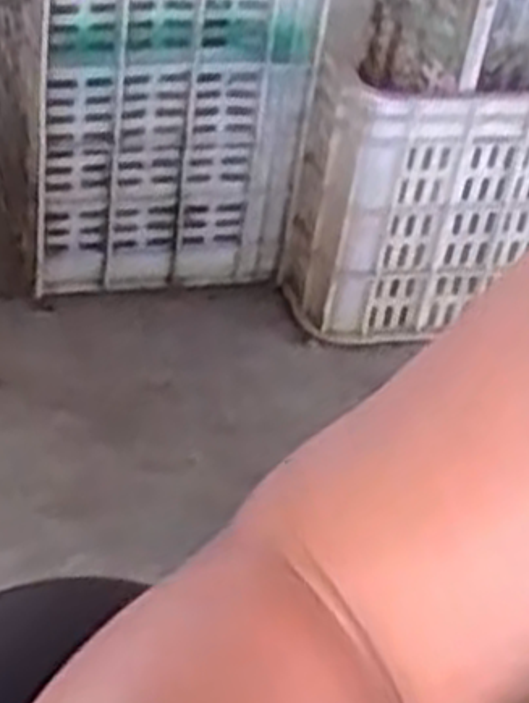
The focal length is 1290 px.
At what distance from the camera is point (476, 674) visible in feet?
0.95

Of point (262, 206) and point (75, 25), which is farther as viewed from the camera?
point (262, 206)

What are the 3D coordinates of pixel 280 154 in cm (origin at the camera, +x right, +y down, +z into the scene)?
(1.5, -19.8, 133.2)

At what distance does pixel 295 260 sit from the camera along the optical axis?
1.40 meters

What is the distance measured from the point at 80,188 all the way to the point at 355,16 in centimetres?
43.3

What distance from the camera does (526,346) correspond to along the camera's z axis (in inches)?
11.03

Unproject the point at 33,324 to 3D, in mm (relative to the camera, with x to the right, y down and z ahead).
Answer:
(-235, -28, 1307)

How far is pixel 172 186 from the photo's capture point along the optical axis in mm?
1318

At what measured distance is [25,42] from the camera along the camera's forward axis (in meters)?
1.25

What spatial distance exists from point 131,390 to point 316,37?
14.99 inches

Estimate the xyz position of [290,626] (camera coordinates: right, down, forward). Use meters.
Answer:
(0.006, 0.062, 0.288)

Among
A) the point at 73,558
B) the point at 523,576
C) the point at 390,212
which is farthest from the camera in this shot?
the point at 390,212

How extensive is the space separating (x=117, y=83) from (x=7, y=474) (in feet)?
1.28

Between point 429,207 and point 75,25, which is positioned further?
point 429,207

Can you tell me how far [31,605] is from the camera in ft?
1.31

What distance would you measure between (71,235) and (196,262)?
145 millimetres

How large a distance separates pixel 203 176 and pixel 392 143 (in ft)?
0.65

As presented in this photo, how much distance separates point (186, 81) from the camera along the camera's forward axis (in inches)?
49.73

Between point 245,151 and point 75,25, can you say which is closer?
point 75,25

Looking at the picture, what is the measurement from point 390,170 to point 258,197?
153 mm

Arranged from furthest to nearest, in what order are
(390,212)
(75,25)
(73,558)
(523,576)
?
(390,212) > (75,25) > (73,558) > (523,576)

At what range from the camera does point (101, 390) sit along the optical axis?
123.9 cm

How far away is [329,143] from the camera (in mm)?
1290
